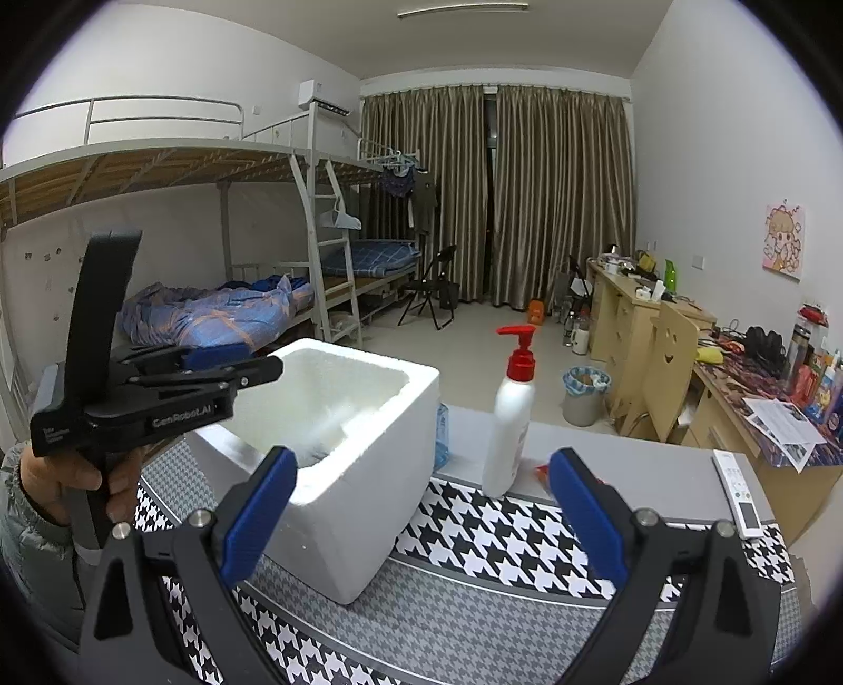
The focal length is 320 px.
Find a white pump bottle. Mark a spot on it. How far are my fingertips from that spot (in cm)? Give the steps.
Where the fingertips would meet: at (424, 448), depth ≈ 12.9 cm
White pump bottle: at (508, 426), depth ≈ 30.2 cm
Ahead = object depth − fingertip depth = 30.2 − 12.9 = 17.3 cm
Right of the fingertips ≈ 8.2 cm
Down from the fingertips ≈ 2.9 cm
Total distance = √(ahead² + right² + down²) = √(17.3² + 8.2² + 2.9²) = 19.4 cm
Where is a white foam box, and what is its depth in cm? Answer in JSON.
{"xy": [363, 506], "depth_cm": 20.3}
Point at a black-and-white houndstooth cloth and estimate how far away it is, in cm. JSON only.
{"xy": [473, 528], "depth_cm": 30.7}
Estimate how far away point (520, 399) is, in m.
0.296
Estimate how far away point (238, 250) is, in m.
2.337
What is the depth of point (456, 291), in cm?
343.4
